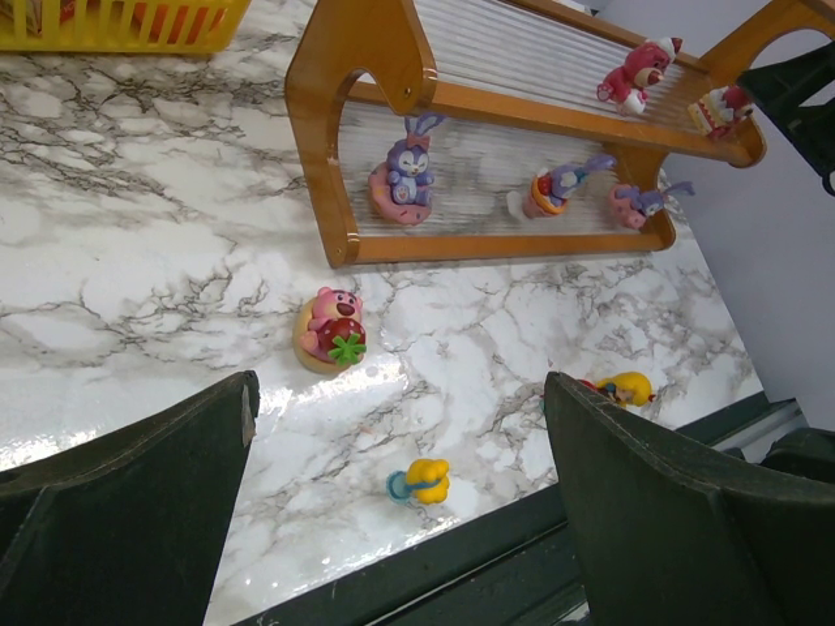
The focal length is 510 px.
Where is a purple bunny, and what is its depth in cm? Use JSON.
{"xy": [407, 162], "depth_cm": 42.5}
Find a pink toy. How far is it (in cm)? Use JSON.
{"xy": [645, 65], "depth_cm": 41.4}
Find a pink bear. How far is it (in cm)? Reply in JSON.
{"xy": [334, 303], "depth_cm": 37.1}
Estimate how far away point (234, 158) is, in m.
0.411
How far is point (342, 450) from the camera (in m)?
0.373
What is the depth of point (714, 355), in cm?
69.5
